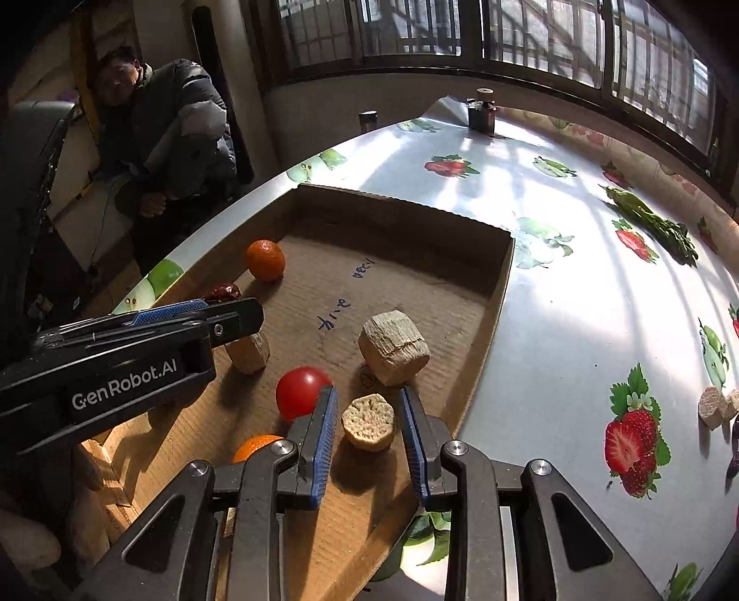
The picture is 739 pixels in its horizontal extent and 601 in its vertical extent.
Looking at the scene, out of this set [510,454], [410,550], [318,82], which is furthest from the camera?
[318,82]

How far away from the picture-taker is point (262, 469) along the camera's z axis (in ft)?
0.221

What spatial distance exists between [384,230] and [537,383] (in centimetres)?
16.5

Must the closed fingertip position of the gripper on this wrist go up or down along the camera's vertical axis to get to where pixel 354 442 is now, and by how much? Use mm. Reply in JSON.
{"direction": "down", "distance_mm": 19}

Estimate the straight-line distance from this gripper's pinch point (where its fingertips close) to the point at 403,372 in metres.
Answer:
0.021

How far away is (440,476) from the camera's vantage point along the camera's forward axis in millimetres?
72

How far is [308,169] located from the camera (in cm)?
31.2

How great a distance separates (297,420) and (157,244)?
93.1cm

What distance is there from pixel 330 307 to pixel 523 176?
0.324m

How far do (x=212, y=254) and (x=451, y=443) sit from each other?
21.3 cm

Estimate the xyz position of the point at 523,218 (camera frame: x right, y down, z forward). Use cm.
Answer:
(16.1, -10.2, 24.4)

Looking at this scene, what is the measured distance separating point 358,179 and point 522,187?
207 mm

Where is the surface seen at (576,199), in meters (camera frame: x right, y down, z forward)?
(0.277, -0.158, 0.270)

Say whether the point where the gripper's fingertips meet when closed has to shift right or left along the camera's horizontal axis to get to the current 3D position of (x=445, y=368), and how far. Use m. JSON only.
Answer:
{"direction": "right", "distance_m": 0.045}

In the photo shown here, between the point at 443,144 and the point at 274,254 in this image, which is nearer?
the point at 274,254

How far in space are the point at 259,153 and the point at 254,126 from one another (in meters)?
0.197

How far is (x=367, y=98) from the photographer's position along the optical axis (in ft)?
3.705

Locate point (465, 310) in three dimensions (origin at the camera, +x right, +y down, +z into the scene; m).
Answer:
(0.067, -0.006, 0.180)

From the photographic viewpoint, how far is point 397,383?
143 mm

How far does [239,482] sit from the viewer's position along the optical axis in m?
0.066

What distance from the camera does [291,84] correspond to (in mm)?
1245

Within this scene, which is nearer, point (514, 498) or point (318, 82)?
point (514, 498)

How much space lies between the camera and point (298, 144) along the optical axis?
5.182 feet

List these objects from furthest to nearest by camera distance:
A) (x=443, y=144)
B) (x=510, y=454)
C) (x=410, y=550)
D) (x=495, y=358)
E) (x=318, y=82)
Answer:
1. (x=318, y=82)
2. (x=443, y=144)
3. (x=495, y=358)
4. (x=510, y=454)
5. (x=410, y=550)

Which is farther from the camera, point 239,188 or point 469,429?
point 239,188

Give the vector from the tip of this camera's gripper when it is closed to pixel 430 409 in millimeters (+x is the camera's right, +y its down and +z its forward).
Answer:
(34, 11, 13)

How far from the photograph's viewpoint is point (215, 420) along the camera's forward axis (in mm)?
146
